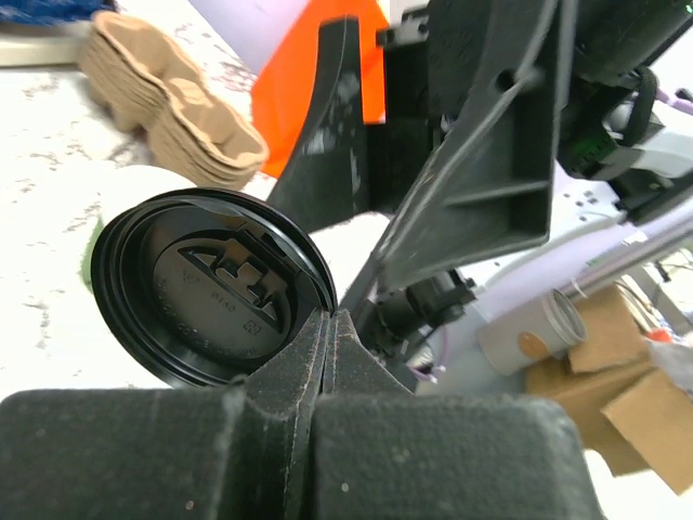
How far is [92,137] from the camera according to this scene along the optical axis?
17.68 inches

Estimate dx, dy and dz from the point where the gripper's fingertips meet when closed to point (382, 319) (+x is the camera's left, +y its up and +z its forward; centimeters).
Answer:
(-5.3, -5.7, 44.9)

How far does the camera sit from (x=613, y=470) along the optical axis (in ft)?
2.498

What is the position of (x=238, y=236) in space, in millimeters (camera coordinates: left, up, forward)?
(41, 11, 157)

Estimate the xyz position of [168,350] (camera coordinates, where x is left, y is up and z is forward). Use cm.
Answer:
(7.7, -3.6, 17.9)

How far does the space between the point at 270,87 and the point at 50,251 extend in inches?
16.88

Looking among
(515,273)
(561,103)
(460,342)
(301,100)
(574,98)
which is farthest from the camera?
(515,273)

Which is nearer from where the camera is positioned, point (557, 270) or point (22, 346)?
point (22, 346)

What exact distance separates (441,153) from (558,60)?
0.053 meters

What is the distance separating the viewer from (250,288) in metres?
0.167

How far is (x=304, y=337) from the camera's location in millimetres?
113

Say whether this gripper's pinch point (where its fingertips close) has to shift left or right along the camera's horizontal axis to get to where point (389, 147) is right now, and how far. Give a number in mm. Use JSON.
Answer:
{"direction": "right", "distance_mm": 27}

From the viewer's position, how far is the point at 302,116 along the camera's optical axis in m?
0.587

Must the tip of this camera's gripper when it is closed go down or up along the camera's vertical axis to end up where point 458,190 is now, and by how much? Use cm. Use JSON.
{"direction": "up", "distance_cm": 4.5}

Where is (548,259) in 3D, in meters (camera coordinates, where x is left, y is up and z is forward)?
(-0.383, 0.011, 0.813)

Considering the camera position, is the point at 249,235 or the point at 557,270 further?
the point at 557,270

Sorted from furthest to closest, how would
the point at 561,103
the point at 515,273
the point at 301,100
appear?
the point at 515,273
the point at 301,100
the point at 561,103

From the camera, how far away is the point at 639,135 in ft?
0.860

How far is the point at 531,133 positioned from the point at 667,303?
81.3cm

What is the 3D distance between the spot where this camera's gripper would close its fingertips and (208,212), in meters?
0.059

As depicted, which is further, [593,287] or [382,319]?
[593,287]

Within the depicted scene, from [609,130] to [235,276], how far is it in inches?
9.38

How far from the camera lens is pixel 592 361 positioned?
715 millimetres

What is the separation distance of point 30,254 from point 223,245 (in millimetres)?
281

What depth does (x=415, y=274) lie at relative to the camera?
143 mm

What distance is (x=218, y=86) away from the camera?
0.672 meters

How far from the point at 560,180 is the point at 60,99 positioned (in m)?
0.561
